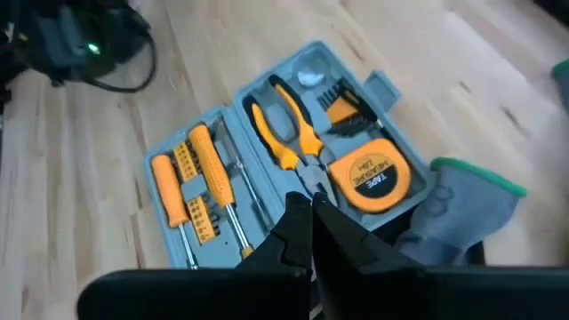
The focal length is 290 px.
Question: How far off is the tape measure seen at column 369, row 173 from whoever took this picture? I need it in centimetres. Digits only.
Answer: 24.7

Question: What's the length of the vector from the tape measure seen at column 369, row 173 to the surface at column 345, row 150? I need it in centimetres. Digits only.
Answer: 3.4

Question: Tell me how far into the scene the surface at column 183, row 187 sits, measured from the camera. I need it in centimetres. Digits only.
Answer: 31.4

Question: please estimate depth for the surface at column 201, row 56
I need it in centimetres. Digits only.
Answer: 40.0

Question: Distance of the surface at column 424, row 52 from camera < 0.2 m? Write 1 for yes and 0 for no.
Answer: 0

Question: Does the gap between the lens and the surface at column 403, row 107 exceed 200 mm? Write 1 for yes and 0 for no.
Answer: 1

